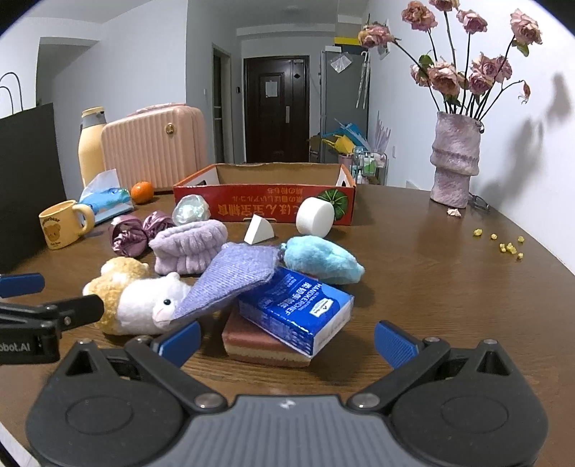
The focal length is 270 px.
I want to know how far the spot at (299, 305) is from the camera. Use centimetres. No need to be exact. roughly 19 centimetres
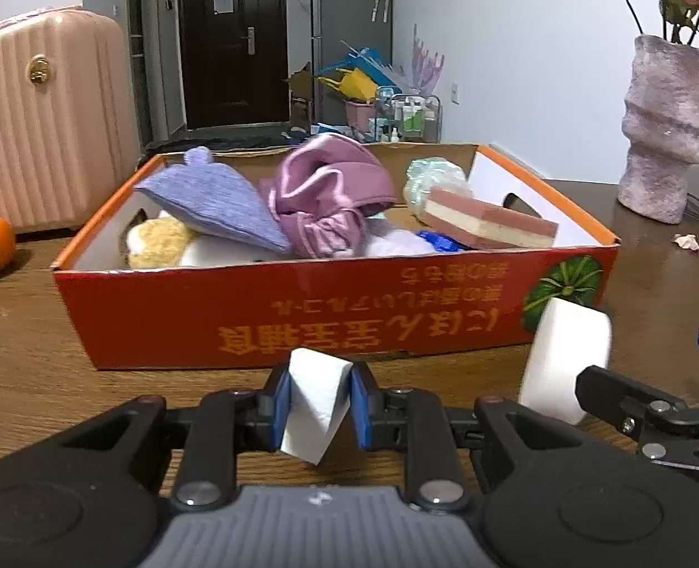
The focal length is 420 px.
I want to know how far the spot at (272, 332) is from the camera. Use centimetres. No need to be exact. roughly 21 centimetres
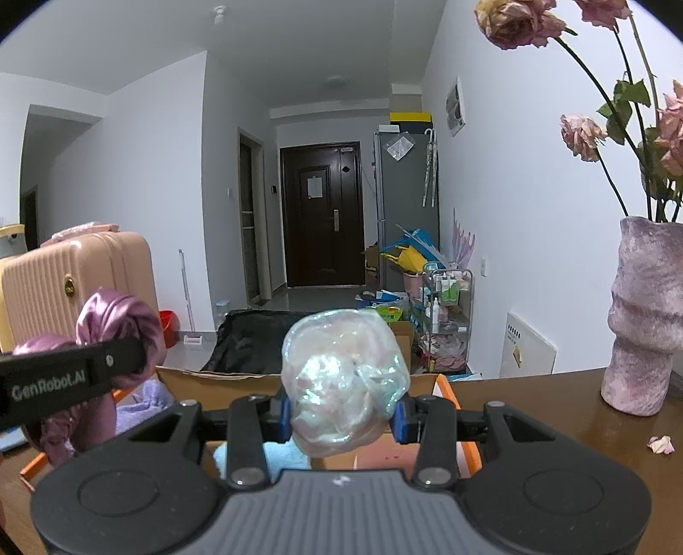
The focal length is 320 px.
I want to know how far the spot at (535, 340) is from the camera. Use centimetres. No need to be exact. roughly 97 centimetres
